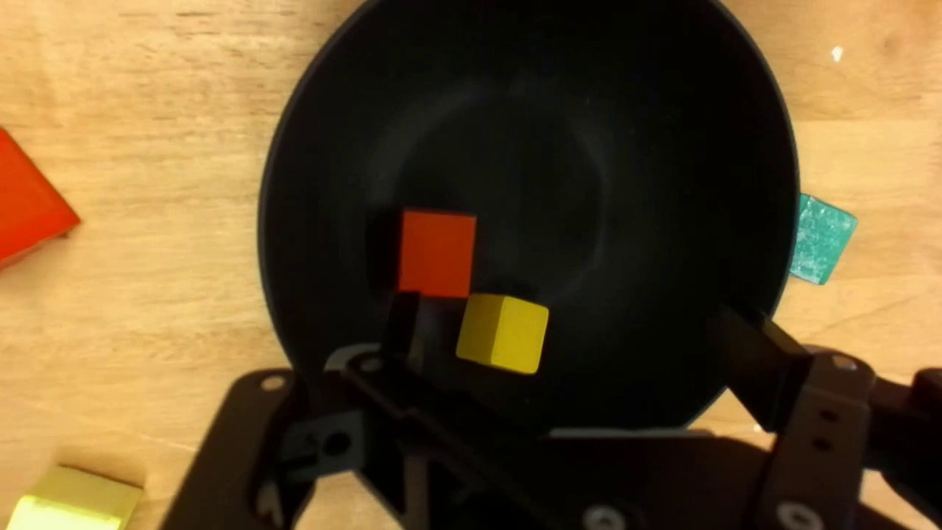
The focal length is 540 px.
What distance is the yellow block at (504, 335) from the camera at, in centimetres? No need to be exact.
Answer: The camera is 21 cm from the yellow block at (504, 335).
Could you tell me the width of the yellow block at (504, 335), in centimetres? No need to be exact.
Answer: Roughly 3 cm.
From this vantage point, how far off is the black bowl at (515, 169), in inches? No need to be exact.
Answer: The camera is 9 in from the black bowl at (515, 169).
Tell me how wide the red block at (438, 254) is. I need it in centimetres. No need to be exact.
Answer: Somewhere near 3 cm.
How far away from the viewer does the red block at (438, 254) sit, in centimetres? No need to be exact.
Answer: Roughly 20 cm.
